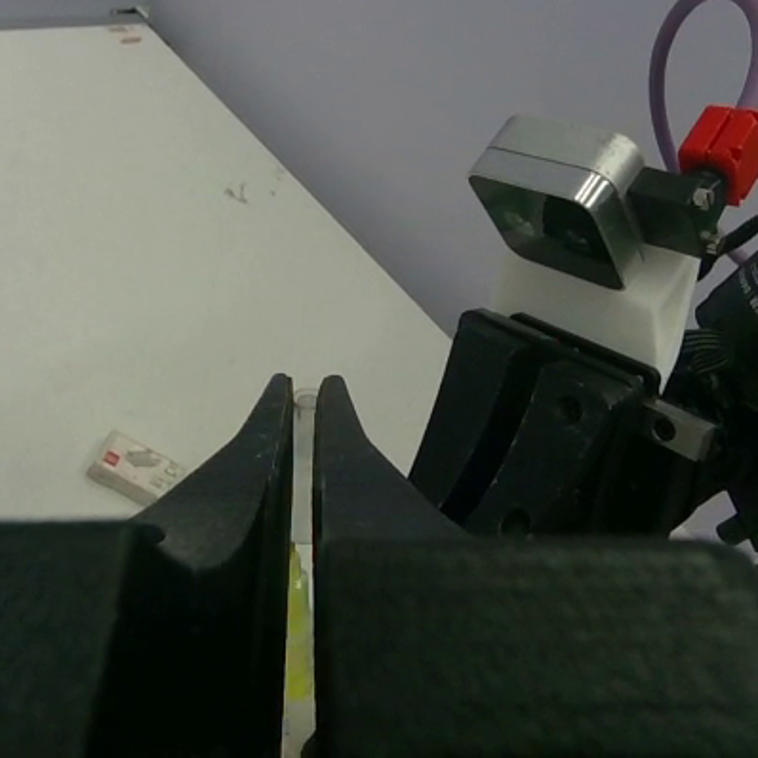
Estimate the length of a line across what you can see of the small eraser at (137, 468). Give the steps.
Actual size ≈ 3.2 cm
Edges: (125, 494), (148, 448)
Size in the image = √((148 − 125)² + (494 − 448)²) = 51 px
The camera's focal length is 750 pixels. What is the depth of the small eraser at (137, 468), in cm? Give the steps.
Depth = focal length × actual size ÷ size in the image = 750 × 3.2 ÷ 51 = 47.1 cm
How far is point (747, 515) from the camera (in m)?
0.282
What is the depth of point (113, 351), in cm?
54.0
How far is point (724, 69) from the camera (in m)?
0.611
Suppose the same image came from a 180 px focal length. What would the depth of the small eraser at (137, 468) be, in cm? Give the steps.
Depth = focal length × actual size ÷ size in the image = 180 × 3.2 ÷ 51 = 11.3 cm
